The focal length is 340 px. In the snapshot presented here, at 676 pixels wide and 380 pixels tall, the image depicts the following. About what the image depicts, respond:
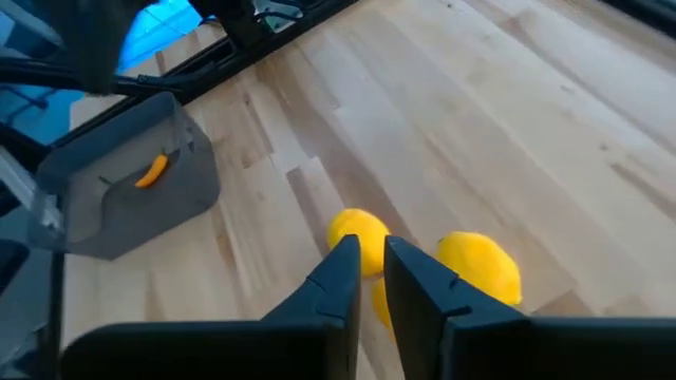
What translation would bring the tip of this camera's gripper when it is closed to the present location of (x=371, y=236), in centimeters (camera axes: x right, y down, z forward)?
(1.2, 2.0, 17.7)

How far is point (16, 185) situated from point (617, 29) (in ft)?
2.446

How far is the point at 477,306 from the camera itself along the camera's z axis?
0.205 ft

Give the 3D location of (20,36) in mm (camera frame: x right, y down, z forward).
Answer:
(-1413, -675, 1487)

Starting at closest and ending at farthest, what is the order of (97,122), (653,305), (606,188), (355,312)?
(355,312), (653,305), (606,188), (97,122)

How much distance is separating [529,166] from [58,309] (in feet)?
1.811

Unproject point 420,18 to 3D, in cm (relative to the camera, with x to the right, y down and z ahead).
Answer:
(10.3, -23.2, 45.8)

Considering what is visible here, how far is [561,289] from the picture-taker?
266 mm

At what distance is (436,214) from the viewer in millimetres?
325

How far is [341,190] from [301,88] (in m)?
0.177

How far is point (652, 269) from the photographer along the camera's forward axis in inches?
10.01

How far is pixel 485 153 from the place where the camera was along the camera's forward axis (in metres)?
0.339

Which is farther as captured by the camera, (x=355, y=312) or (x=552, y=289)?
(x=552, y=289)

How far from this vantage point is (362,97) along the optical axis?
42.2cm

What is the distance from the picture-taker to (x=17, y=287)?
878mm

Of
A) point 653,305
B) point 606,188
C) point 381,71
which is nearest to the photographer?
point 653,305

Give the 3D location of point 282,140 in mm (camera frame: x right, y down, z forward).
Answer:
(-77, -63, 430)

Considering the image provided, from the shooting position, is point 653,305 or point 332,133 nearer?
point 653,305

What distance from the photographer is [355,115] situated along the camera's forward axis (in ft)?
1.352

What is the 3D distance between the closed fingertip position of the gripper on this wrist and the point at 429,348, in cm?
4.5

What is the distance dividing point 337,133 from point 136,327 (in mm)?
382

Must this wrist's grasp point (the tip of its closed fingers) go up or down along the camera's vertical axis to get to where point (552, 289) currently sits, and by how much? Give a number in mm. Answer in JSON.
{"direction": "down", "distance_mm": 59}

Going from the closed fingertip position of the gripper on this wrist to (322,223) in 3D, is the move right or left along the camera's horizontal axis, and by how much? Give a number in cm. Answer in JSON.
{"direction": "left", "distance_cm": 3.3}

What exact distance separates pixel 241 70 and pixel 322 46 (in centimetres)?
13.2

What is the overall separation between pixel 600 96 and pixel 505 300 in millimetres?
234

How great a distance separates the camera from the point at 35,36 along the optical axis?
1479 millimetres

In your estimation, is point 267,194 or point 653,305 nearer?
point 653,305
